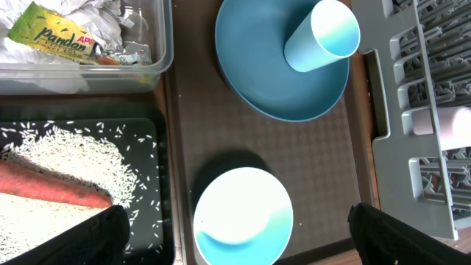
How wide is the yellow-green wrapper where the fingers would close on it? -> 40mm
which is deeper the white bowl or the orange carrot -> the white bowl
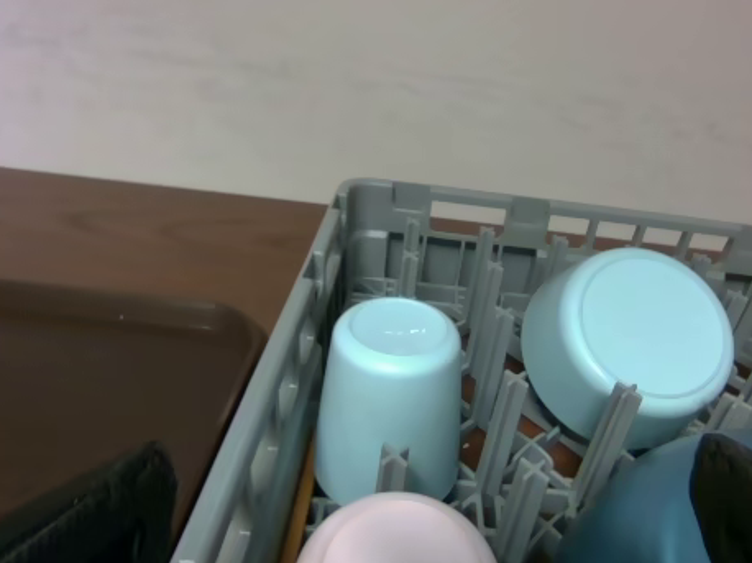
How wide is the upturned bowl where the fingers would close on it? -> 112mm
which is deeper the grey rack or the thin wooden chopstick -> the thin wooden chopstick
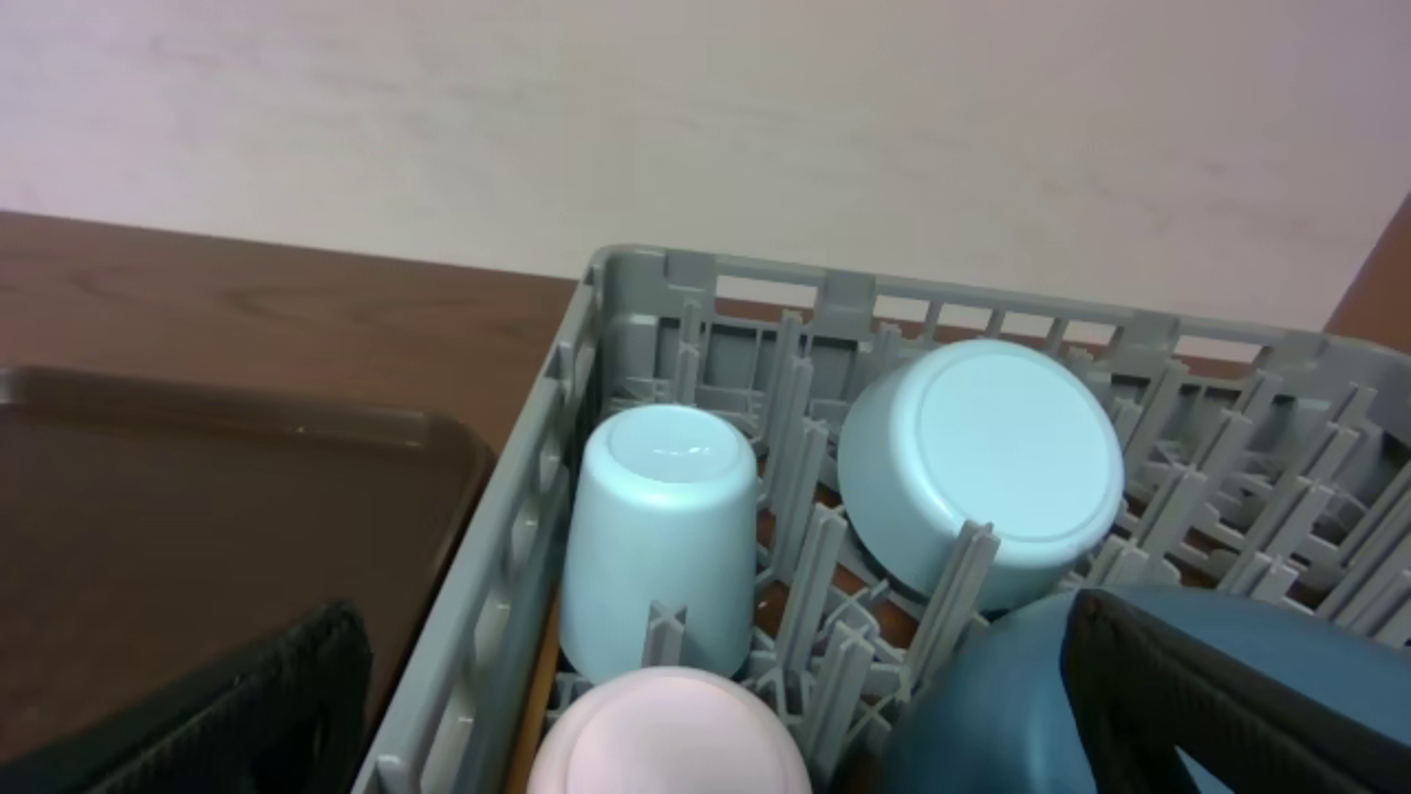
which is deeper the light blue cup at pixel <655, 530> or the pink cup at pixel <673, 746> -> the light blue cup
